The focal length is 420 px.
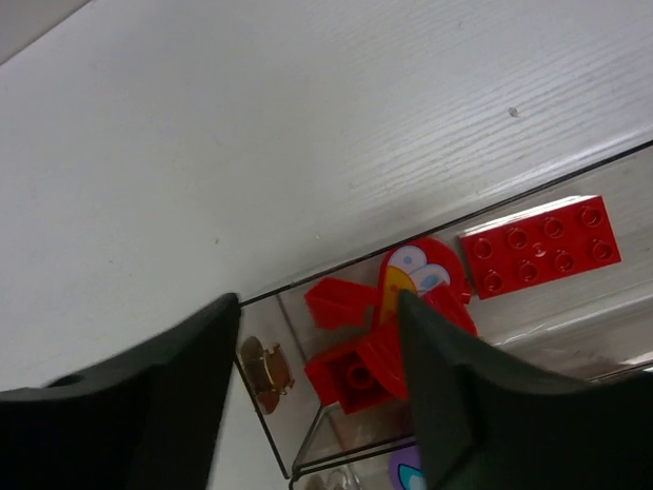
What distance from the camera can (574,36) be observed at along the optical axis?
19.6 centimetres

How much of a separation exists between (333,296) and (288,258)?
0.060 metres

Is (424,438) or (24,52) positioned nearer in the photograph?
(424,438)

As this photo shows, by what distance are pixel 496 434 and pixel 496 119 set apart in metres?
0.186

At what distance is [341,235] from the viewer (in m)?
0.230

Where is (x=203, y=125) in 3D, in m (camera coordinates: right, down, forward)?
(-0.071, -0.069, 0.242)

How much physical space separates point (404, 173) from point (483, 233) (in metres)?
0.052

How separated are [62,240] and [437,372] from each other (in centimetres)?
27.0

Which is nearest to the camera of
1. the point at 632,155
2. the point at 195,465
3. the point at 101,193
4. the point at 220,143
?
the point at 195,465

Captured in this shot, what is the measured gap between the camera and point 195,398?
0.097 metres

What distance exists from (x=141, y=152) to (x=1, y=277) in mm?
140

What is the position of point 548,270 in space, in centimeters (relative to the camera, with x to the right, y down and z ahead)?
(10.2, 1.2, 18.9)

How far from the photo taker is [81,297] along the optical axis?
273 mm

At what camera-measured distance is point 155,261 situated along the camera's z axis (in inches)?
10.16

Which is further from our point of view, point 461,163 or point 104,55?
point 104,55

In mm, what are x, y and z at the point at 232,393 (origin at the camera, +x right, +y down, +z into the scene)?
(-58, 91, 256)

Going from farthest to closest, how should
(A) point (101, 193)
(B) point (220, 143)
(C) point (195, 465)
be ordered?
(A) point (101, 193), (B) point (220, 143), (C) point (195, 465)

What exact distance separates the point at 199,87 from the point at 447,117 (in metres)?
0.140

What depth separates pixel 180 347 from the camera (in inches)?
3.68

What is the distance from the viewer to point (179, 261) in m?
0.254

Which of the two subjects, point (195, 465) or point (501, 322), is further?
point (501, 322)

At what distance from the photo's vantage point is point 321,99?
0.225m

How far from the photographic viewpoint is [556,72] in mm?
199
